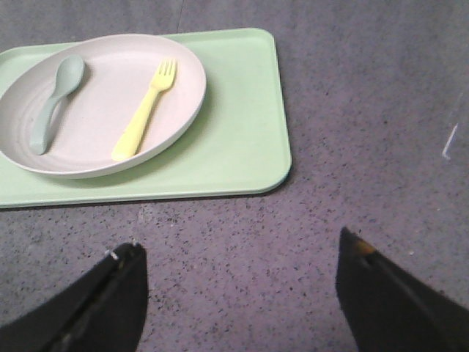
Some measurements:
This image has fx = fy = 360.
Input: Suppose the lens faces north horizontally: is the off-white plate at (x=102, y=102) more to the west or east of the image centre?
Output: west
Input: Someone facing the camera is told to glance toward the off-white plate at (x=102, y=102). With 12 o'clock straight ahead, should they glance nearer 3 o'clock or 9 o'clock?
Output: 3 o'clock
